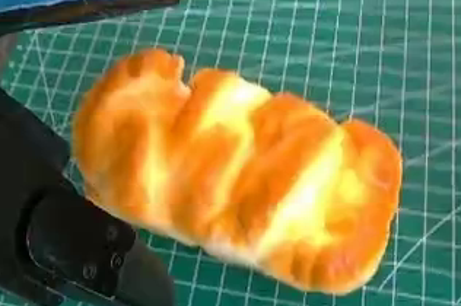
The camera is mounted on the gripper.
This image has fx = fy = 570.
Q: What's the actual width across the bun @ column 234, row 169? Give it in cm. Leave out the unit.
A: 5.7
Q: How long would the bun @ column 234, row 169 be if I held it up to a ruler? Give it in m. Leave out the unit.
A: 0.108
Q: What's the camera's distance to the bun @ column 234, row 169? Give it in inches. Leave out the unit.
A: 7.1
